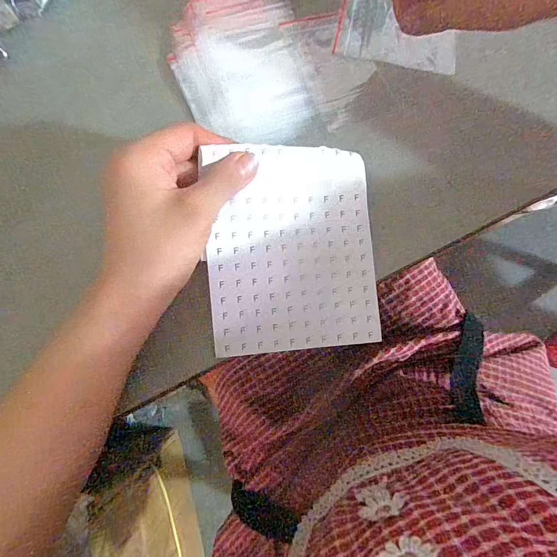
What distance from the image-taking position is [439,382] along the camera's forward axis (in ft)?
1.18

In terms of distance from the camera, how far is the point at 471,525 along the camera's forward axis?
178 millimetres

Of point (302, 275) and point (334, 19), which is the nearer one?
point (302, 275)

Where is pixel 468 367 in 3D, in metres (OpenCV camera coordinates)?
(0.208, 0.098, 0.369)

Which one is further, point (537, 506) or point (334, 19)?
point (334, 19)

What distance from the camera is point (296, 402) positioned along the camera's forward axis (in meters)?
0.38

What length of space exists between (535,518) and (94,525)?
626mm

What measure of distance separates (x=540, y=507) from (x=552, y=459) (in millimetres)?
49

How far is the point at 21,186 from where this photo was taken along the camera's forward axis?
30.4cm

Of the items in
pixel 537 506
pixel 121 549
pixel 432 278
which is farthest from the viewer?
pixel 121 549

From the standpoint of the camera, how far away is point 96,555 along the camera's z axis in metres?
0.53

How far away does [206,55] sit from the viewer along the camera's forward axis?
0.925 feet

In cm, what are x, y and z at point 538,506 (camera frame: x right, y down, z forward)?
(13.5, 11.9, 17.5)

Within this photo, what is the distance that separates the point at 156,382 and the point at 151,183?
0.14 metres

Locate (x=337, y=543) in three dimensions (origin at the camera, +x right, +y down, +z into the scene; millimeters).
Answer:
(37, 169, 214)

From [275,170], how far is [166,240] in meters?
0.10

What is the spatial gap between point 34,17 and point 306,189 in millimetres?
286

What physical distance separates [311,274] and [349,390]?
0.18 meters

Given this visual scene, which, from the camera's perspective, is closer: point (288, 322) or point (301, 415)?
point (288, 322)

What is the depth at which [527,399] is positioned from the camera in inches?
15.39

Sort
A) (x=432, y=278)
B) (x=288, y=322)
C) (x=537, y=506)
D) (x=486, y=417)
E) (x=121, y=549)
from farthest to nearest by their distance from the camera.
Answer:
1. (x=121, y=549)
2. (x=432, y=278)
3. (x=486, y=417)
4. (x=288, y=322)
5. (x=537, y=506)

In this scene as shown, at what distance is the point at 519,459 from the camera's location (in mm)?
210

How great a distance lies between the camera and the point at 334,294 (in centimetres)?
25.5
